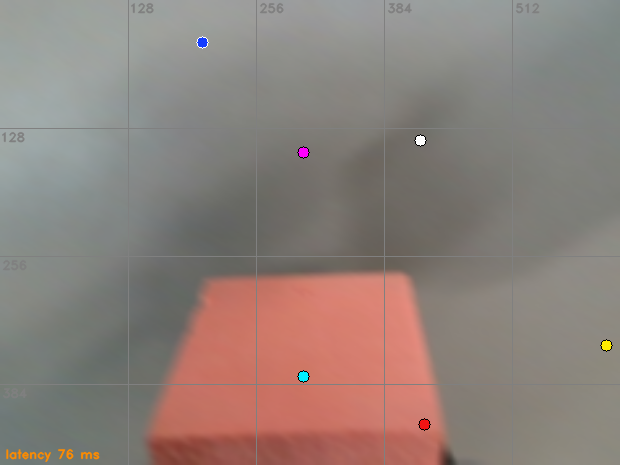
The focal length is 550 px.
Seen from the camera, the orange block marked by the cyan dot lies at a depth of 123 mm.
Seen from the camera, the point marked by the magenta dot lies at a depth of 218 mm.
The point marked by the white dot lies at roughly 211 mm from the camera.
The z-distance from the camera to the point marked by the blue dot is 205 mm.
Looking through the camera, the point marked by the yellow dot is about 239 mm away.
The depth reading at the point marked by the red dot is 108 mm.
